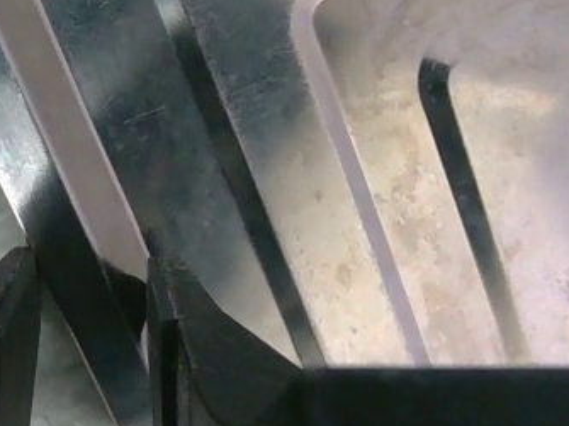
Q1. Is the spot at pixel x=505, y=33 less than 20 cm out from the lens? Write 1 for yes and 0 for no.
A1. 1

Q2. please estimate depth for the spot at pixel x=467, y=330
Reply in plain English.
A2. The camera depth at the spot at pixel x=467, y=330 is 17.5 cm.

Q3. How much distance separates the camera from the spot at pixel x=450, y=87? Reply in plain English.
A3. In camera coordinates, the spot at pixel x=450, y=87 has a depth of 16.1 cm.

